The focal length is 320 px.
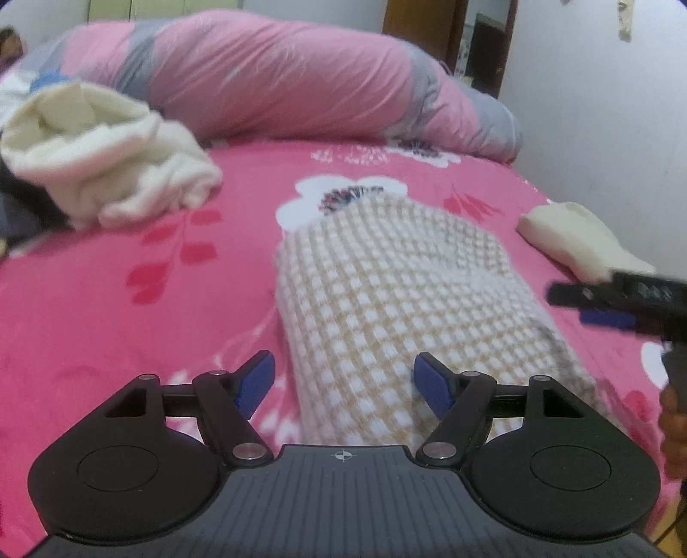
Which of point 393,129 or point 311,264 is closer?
point 311,264

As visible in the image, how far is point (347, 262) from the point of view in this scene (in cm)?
21.4

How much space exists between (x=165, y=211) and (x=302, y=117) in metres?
0.37

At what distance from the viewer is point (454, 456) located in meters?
0.06

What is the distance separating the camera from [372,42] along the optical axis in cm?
58.2

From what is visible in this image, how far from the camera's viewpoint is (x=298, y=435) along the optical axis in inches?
7.84

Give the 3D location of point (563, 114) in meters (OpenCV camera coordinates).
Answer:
(1.098, -0.878, 1.191)

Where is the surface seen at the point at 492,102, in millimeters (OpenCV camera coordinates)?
(480, -612, 864)

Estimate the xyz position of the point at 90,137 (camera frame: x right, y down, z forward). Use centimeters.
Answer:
(-35.0, -20.4, 30.0)

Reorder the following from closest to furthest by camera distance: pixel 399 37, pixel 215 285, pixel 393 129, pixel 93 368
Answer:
pixel 93 368 < pixel 215 285 < pixel 393 129 < pixel 399 37

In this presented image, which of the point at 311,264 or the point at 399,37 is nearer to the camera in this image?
the point at 311,264

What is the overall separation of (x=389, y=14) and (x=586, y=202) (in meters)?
1.59

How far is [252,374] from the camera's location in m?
0.11

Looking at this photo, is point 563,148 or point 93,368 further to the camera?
point 563,148

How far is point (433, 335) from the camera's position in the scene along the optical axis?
172 mm

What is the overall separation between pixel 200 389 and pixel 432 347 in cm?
11.9

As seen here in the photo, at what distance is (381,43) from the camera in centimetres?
59.4

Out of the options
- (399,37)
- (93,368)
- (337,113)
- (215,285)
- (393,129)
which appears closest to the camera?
(93,368)

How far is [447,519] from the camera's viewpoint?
0.04m

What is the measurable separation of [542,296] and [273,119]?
1.986 feet

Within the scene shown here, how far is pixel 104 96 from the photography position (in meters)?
0.32

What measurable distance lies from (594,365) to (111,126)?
0.73m

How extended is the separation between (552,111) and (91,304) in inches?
75.40
